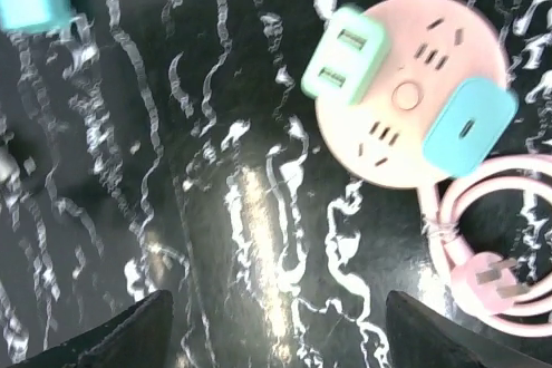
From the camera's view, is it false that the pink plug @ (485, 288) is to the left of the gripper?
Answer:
yes
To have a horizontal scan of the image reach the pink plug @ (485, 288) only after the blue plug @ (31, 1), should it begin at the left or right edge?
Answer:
left
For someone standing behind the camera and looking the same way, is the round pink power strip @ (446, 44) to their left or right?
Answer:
right
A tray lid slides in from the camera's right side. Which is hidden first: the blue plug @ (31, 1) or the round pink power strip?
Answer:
the round pink power strip
